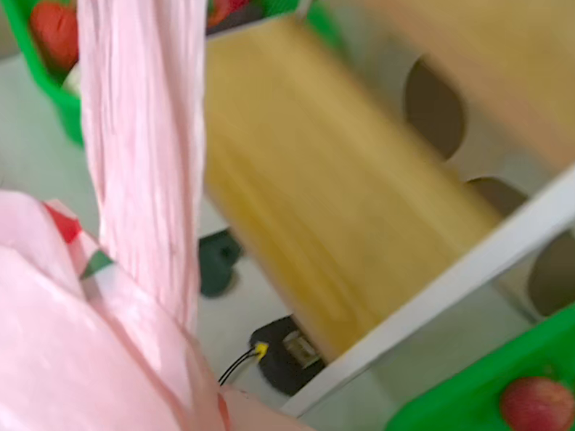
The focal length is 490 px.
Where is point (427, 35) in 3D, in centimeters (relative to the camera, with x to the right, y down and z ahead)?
(4.8, -6.1, 21.6)

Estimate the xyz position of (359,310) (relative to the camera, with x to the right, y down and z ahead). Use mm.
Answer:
(44, 61, 344)

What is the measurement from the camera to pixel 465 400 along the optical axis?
1.452ft

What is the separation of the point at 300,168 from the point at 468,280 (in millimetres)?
196

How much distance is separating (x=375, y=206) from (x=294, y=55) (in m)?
0.165

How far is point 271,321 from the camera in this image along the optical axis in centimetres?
50.6

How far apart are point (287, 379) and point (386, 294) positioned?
0.136 metres

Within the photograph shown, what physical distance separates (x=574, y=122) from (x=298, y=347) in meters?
0.308

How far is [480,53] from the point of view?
0.208 m

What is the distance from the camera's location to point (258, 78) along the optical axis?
0.455 m

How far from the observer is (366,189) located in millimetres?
416

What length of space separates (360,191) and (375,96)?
11.2 cm

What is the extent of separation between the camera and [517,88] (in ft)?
0.661

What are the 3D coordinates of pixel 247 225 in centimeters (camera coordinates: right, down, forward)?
(-2.9, 0.7, 35.5)

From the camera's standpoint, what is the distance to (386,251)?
0.383 meters

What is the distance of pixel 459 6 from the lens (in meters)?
0.224

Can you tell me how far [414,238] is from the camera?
40.0 cm
